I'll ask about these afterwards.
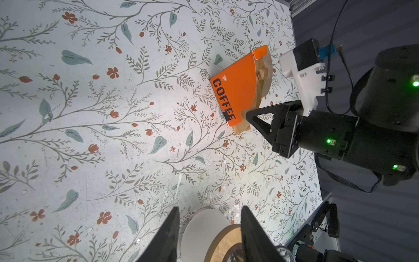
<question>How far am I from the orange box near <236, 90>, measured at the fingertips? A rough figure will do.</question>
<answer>Approx. 0.23 metres</answer>
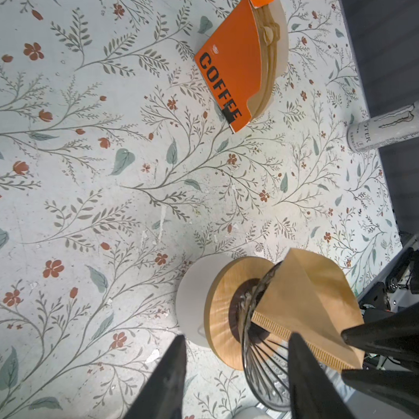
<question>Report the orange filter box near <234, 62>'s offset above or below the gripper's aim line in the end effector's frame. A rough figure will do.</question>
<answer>0.09 metres up</answer>
